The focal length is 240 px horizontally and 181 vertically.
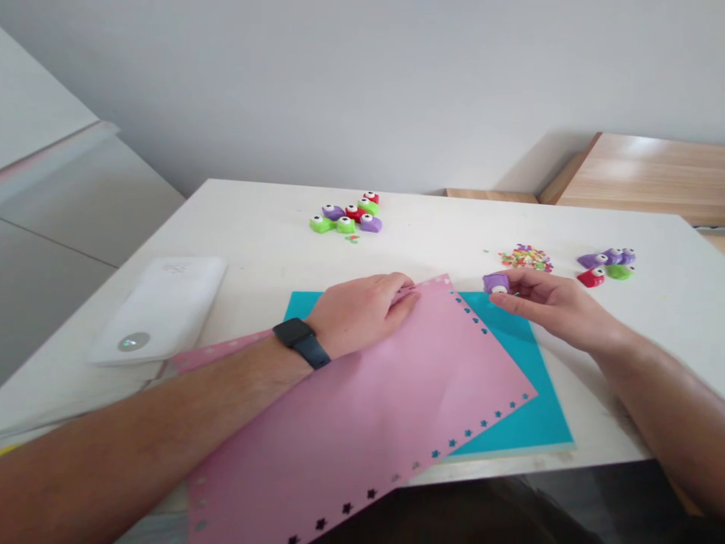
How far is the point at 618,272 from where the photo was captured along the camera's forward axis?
27.9cm

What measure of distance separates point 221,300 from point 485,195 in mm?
942

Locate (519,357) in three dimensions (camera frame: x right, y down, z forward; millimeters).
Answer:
(180, 134, 239)

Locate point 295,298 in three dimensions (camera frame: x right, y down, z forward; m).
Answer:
(-0.077, 0.043, 0.323)

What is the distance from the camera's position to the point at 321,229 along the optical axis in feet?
1.25

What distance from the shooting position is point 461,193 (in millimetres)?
877

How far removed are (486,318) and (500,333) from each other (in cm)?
2.8

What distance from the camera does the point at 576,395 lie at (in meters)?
0.21

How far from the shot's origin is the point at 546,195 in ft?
2.53

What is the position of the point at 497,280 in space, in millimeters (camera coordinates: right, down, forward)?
(142, 13, 226)

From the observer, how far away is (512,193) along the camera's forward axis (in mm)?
848

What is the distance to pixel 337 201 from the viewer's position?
43.0cm

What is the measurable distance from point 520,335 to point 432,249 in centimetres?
20.2

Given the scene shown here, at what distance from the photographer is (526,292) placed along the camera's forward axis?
24.9 centimetres

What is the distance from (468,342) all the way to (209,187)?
1.680ft

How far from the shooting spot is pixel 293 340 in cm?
22.7

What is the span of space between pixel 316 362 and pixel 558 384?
0.26 meters

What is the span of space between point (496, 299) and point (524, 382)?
0.13 metres
